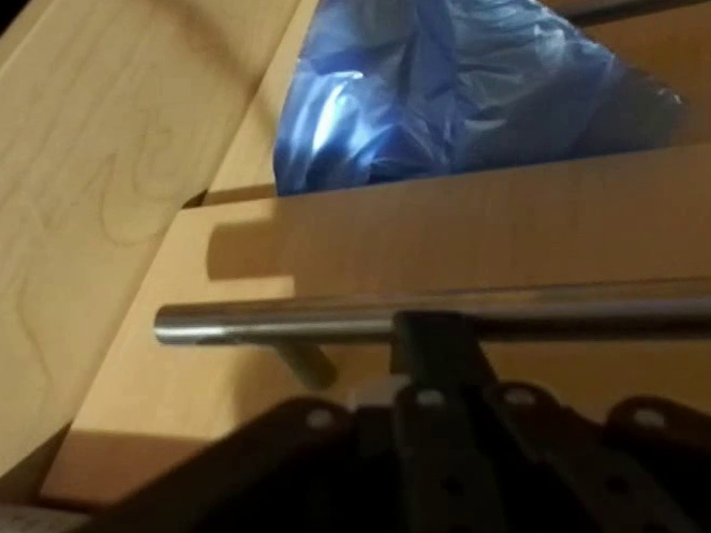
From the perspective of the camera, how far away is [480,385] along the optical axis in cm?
13.6

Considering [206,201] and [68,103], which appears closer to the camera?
[68,103]

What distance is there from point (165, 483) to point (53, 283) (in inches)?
5.81

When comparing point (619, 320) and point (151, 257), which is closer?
point (619, 320)

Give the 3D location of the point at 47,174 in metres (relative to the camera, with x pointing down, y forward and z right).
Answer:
(-0.029, 0.238, -0.096)

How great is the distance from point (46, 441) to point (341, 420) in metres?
0.14

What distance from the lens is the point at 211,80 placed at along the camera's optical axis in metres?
0.31

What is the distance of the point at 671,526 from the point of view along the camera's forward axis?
93mm

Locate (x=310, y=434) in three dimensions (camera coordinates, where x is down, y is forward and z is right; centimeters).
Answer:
(2.5, 11.5, -0.7)

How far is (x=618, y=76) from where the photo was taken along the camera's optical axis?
21.7 cm

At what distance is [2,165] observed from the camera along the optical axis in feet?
0.74

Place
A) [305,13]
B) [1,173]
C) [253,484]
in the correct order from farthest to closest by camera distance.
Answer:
1. [305,13]
2. [1,173]
3. [253,484]

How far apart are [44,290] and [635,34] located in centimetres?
21.0

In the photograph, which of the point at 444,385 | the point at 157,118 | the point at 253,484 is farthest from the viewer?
the point at 157,118

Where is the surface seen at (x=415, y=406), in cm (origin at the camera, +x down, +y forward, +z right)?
(2.2, 12.7, 0.9)

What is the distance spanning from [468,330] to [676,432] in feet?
0.15

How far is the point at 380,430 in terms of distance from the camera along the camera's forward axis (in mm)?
127

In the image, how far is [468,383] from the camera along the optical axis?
13.7 cm

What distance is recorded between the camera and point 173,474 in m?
0.10

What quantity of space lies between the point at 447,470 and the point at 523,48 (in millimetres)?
151

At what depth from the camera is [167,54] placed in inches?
11.53

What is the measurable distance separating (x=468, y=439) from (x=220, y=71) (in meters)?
0.24

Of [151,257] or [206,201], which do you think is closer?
[151,257]
